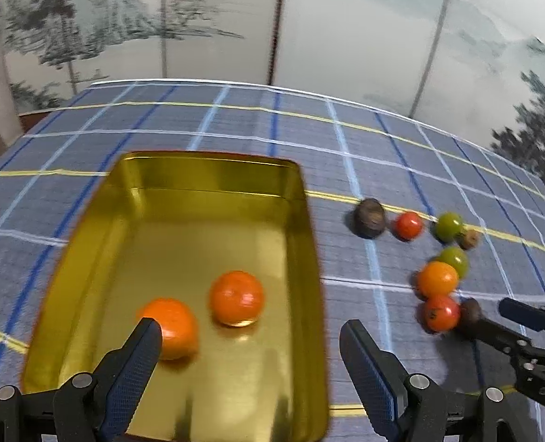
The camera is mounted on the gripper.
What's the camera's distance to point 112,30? 870mm
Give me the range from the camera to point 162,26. 884mm
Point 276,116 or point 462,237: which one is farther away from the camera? point 276,116
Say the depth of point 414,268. 263mm
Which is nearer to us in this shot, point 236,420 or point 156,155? point 236,420
